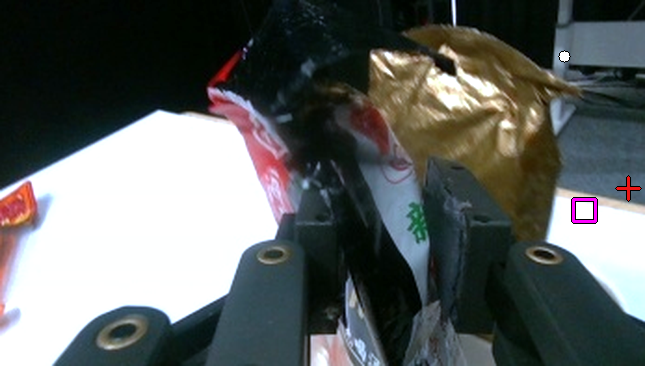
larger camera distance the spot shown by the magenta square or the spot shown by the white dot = spot shown by the white dot
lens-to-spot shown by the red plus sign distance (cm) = 119
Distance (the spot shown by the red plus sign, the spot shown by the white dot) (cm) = 51
